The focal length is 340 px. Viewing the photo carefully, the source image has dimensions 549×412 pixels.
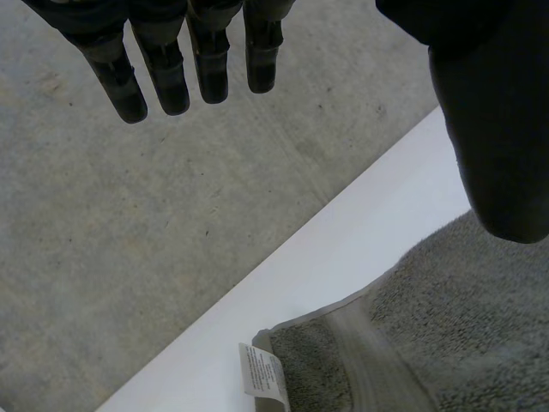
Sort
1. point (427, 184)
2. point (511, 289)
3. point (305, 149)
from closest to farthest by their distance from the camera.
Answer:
point (511, 289) < point (427, 184) < point (305, 149)

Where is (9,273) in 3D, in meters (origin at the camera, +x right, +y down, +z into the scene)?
(-0.368, 0.090, 0.463)

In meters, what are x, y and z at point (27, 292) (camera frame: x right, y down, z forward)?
(-0.349, 0.117, 0.469)

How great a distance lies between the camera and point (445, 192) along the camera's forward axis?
1.271 feet

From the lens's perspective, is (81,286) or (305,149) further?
(305,149)

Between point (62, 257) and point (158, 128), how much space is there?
238mm

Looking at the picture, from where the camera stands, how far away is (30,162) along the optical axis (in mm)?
471

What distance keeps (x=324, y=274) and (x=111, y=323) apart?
1.107ft

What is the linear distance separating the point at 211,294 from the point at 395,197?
0.328 metres

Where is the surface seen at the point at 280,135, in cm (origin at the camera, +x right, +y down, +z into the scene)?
(1.0, -13.2, 60.4)

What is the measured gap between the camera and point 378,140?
679 mm

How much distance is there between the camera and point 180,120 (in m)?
0.543

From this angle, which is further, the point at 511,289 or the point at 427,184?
the point at 427,184

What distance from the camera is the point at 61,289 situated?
484mm

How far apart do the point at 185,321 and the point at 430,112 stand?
64.4cm

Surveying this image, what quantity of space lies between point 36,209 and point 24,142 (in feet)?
0.308

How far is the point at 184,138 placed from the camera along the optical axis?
545 millimetres

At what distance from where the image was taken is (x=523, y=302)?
20.5 cm

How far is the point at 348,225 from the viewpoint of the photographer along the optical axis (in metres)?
0.484

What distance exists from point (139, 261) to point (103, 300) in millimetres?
76

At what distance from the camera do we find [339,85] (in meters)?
0.647

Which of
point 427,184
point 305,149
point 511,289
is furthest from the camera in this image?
point 305,149
